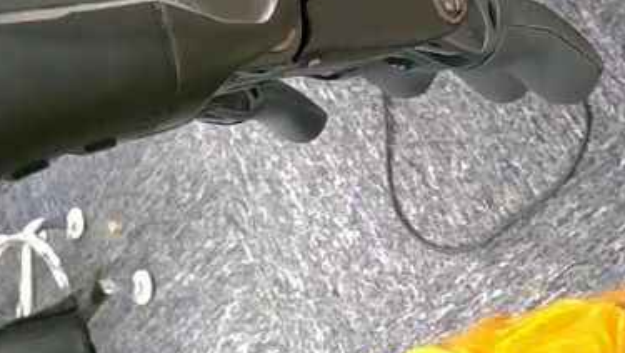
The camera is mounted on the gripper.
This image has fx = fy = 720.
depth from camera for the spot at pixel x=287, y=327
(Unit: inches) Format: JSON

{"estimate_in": 33.3}

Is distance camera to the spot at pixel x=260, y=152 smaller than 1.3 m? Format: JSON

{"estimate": true}

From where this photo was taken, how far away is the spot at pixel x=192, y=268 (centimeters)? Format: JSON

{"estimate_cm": 97.7}

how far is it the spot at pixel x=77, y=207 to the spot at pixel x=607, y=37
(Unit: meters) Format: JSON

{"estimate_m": 0.838}

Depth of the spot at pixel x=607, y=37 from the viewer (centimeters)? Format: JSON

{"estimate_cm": 64.4}

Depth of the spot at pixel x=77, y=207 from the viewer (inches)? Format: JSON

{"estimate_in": 46.0}

